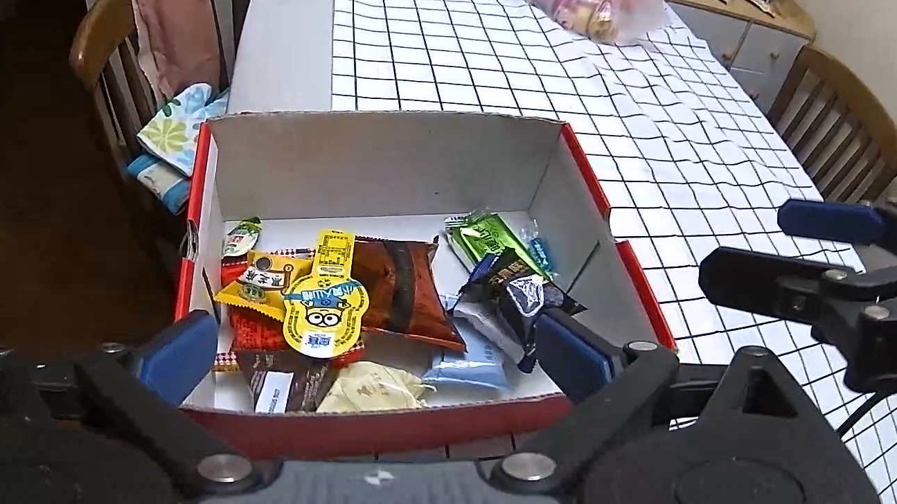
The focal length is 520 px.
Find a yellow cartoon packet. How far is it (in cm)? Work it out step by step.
Pixel: (327, 303)
Opposite edges: (291, 283), (367, 306)
Size in the image = sqrt((367 - 291)**2 + (306 - 283)**2) = 79 px
True size ~ 5.1 cm
Distance = focal length * true size / size in the image = 520 * 5.1 / 79 = 33.6 cm
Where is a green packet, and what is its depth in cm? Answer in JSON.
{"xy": [477, 234], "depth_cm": 40.8}
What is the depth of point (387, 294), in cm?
32.3
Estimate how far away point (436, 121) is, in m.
0.376
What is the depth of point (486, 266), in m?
0.375
